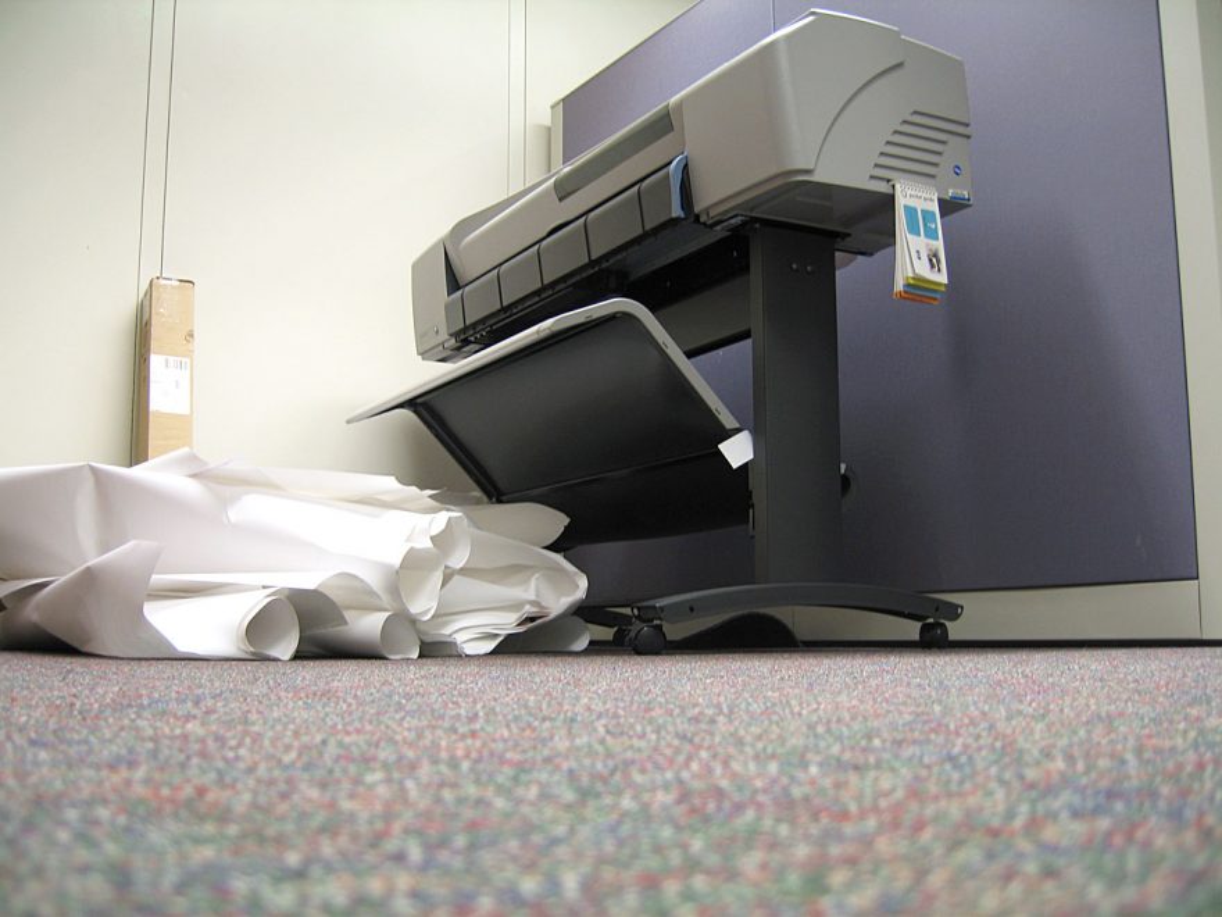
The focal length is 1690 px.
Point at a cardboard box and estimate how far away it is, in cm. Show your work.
Pixel: (164, 368)
Edge pixels: (158, 455), (171, 279)
Size in the image = √((171 - 158)² + (455 - 279)²) = 176 px
True size ≈ 41.2 cm
Depth = focal length · true size / size in the image = 1690 · 41.2 / 176 = 395.6 cm
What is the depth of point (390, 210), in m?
4.450
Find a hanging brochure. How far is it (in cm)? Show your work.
Pixel: (918, 245)
Edge pixels: (914, 182), (924, 302)
Size in the image = √((924 - 914)² + (302 - 182)²) = 120 px
True size ≈ 21.0 cm
Depth = focal length · true size / size in the image = 1690 · 21.0 / 120 = 295.8 cm
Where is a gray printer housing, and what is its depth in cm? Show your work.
Pixel: (708, 182)
Edge pixels: (413, 311), (963, 74)
Size in the image = √((963 - 413)² + (311 - 74)²) = 599 px
True size ≈ 108.6 cm
Depth = focal length · true size / size in the image = 1690 · 108.6 / 599 = 306.4 cm
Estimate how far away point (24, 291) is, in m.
3.944
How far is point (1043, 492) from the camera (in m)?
3.220
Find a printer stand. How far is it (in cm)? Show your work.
Pixel: (789, 457)
Edge pixels: (776, 607), (801, 232)
Size in the image = √((801 - 776)² + (607 - 232)²) = 376 px
True size ≈ 66.4 cm
Depth = focal length · true size / size in the image = 1690 · 66.4 / 376 = 298.4 cm
